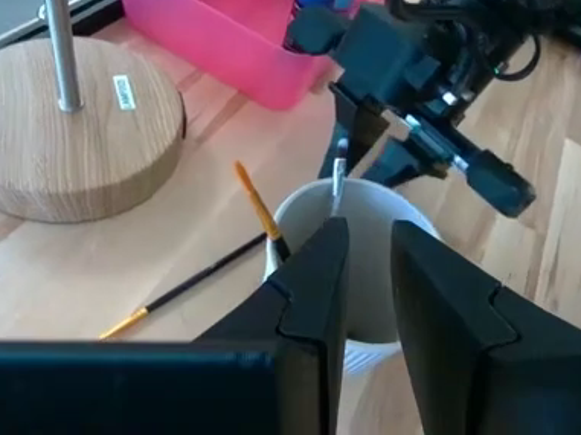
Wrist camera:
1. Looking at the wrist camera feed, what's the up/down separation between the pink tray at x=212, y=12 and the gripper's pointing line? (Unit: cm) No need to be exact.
4 up
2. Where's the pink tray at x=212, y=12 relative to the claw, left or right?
left
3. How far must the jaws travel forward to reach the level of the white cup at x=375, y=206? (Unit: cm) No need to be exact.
13
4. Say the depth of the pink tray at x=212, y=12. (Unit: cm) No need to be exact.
37
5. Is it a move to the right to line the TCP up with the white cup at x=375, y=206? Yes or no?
yes
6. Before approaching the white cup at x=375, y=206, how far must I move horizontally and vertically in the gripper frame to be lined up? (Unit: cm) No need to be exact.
1 right and 5 down
